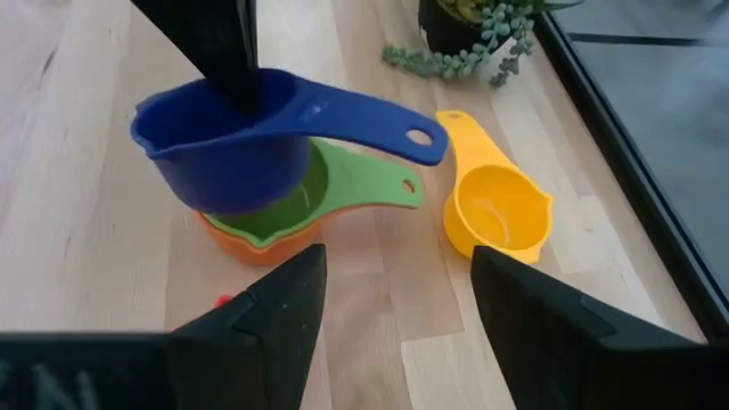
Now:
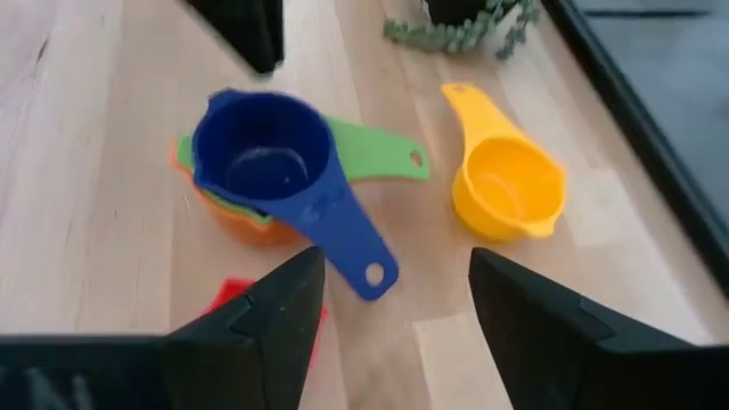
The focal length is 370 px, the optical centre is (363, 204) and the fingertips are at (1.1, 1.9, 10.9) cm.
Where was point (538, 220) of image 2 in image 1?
[524, 247]
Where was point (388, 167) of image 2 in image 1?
[382, 194]
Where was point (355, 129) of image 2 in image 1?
[351, 156]
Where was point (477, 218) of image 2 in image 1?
[467, 243]
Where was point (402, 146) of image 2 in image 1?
[396, 173]
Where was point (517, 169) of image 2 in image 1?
[506, 196]
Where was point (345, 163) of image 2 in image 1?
[340, 189]
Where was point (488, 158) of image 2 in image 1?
[478, 186]
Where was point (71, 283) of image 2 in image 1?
[68, 290]
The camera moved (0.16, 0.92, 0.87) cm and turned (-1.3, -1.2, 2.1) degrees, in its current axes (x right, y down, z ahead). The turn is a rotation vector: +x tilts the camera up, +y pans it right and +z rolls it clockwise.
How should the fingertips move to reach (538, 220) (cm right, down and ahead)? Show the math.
In image 1: (524, 247)
Lens distortion: small
Without the rotation = (524, 247) rotated by (1.3, 1.2, -2.1) degrees = (534, 233)
Disparity in y = 233 - 220 = 13 px
Pixels from centre = 233 - 204 = 29 px
Depth = (focal length × move down - pixels from centre × move ahead) / disparity = (370 × 0.92 - 29 × 0.87) / 13 = (340.4 - 25.23) / 13 = 315.17 / 13 = 24.2 cm
Right of the camera = (x - centre x) × depth / focal length = (538 - 363) × 24.2 / 370 = 11.4 cm
Down from the camera = (y - centre y) × depth / focal length = (220 - 204) × 24.2 / 370 = 1.0 cm
Offset = (right, down, depth) - fingertips = (11.4, 1.0, 24.2) - (1.1, 1.9, 10.9) = (10.3, -0.9, 13.3) cm
Is that point where the fingertips would close? no
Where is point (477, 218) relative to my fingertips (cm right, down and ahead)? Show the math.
In image 1: (467, 243)
Lens distortion: small
Without the rotation = (467, 243) rotated by (1.3, 1.2, -2.1) degrees = (476, 231)
Disparity in y = 231 - 218 = 13 px
Pixels from centre = 231 - 204 = 27 px
Depth = (focal length × move down - pixels from centre × move ahead) / disparity = (370 × 0.92 - 27 × 0.87) / 13 = (340.4 - 23.49) / 13 = 316.91 / 13 = 24.4 cm
Right of the camera = (x - centre x) × depth / focal length = (477 - 363) × 24.4 / 370 = 7.5 cm
Down from the camera = (y - centre y) × depth / focal length = (218 - 204) × 24.4 / 370 = 0.9 cm
Offset = (right, down, depth) - fingertips = (7.5, 0.9, 24.4) - (1.1, 1.9, 10.9) = (6.4, -1.0, 13.5) cm
Is that point where the fingertips would close? no
